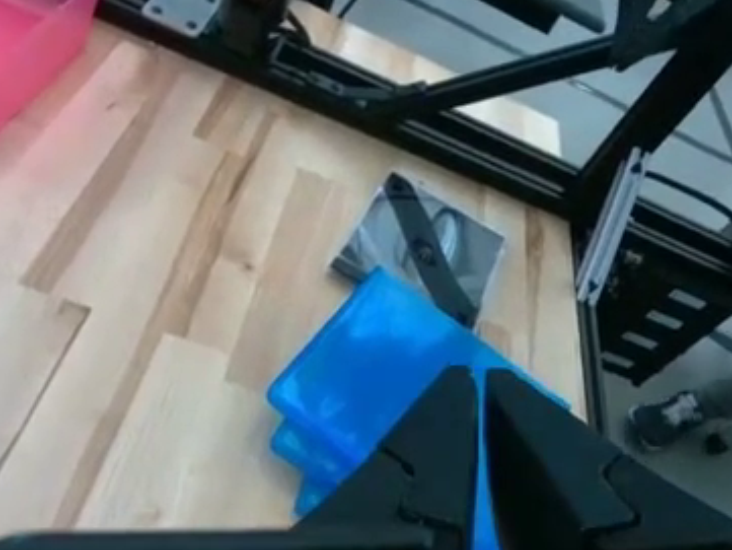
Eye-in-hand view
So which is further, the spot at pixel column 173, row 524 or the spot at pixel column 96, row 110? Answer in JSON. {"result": "spot at pixel column 96, row 110"}
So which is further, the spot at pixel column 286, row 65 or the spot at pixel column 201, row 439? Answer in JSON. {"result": "spot at pixel column 286, row 65"}
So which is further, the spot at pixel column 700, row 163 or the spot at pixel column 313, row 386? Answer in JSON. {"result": "spot at pixel column 700, row 163"}
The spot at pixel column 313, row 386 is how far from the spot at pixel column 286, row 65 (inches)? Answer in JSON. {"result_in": 13.4}
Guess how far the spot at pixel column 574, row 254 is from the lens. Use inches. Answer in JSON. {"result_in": 24.9}
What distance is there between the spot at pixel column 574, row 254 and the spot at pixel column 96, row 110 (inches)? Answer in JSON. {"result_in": 17.3}
